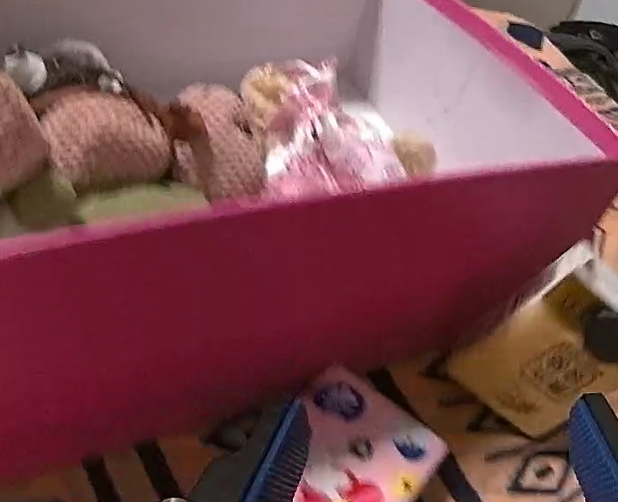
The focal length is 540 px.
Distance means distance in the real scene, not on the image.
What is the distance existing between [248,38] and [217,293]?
0.252 m

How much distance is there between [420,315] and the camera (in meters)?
0.204

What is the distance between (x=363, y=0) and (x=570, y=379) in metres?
0.288

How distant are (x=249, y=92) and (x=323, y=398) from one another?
16.4 cm

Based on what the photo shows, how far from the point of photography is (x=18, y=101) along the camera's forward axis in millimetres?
142

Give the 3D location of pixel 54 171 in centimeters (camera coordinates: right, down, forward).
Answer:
(-9.1, -2.7, 17.4)

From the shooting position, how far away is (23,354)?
0.410ft

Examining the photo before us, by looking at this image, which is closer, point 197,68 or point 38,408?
point 38,408

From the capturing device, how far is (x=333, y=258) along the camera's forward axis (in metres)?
0.153

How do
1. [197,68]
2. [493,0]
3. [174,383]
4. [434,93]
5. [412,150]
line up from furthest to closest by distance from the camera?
[493,0]
[197,68]
[434,93]
[412,150]
[174,383]

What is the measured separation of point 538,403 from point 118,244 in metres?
0.164

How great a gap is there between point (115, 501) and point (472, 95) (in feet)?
0.860

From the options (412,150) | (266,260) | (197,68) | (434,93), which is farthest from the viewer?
(197,68)

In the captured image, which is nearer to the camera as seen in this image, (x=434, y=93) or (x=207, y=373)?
(x=207, y=373)

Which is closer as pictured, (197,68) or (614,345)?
(614,345)

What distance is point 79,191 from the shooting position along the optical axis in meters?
0.193

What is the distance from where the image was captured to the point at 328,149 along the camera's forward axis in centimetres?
22.8

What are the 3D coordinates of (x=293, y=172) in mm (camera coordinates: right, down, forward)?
(-7, -33, 227)

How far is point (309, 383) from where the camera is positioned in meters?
0.205

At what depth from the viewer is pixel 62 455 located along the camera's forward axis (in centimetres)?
16.6

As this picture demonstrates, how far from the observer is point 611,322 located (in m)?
0.153

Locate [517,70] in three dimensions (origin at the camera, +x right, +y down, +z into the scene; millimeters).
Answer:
(102, -93, 249)

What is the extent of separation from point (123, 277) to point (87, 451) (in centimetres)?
8.8
